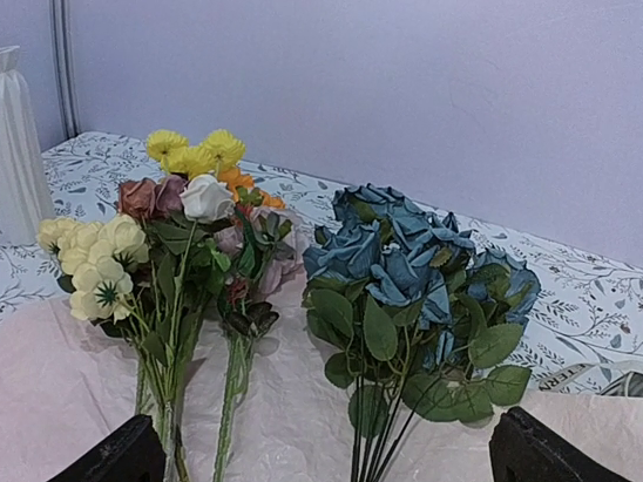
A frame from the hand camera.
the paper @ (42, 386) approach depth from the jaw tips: 12 centimeters.
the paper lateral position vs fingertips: Left by 23 centimeters.
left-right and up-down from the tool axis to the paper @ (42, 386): Left by 23 centimeters and down by 14 centimeters.
